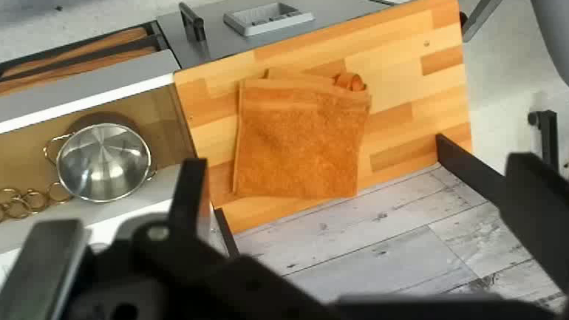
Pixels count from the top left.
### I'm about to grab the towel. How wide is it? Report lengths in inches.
6.8 in

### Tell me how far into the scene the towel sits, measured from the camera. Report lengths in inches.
28.7 in

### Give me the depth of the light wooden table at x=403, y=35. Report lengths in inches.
28.8 in

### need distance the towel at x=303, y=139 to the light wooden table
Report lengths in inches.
7.6 in

